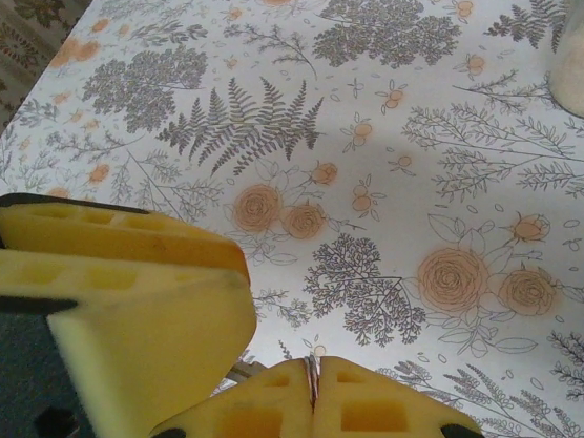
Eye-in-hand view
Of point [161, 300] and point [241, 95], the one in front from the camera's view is point [161, 300].
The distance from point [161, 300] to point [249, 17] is 398 millimeters.
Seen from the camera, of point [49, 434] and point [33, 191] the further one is point [33, 191].
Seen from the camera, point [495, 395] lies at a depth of 211 millimeters.
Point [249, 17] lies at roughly 408 millimeters from the camera.
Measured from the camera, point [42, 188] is 411 millimeters away.
